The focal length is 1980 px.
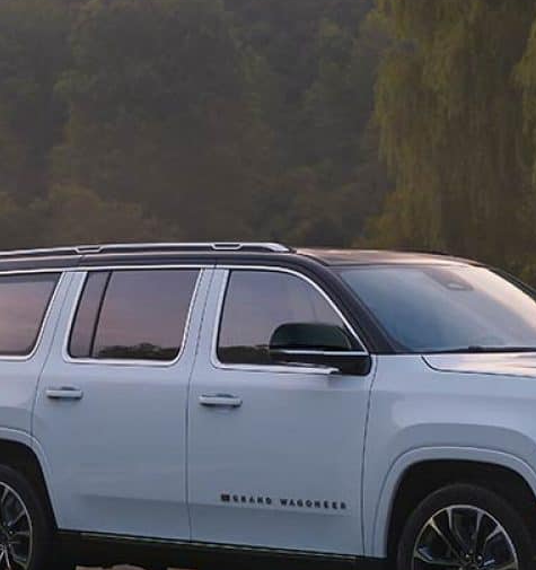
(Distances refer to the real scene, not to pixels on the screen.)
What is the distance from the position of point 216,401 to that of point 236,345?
1.05 ft

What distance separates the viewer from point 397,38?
4669 cm

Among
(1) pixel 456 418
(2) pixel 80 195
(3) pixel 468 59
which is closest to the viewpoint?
(1) pixel 456 418

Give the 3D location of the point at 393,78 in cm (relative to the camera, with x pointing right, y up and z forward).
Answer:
(285, 471, 4516)

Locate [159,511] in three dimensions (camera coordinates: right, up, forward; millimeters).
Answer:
(-571, -1198, 10511)

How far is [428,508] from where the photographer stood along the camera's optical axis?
9173 mm

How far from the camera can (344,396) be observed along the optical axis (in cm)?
963

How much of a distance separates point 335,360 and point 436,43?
115 feet

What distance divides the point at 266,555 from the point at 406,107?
35.6m

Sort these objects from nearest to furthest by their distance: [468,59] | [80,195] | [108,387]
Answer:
[108,387], [468,59], [80,195]

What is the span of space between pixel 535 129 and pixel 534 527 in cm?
3346

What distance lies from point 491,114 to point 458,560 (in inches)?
1383

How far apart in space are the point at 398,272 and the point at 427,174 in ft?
113

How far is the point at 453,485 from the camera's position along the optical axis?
30.0 feet

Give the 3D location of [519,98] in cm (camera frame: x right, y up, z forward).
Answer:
(553, 409, 4340)

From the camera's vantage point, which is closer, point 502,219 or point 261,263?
point 261,263

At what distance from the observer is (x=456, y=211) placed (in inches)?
1793

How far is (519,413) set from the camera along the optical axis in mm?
8906

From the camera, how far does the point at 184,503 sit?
1037cm

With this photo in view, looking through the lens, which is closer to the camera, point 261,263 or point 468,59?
point 261,263

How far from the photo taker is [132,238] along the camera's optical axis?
74.8 m

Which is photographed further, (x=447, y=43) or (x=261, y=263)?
(x=447, y=43)

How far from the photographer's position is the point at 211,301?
415 inches
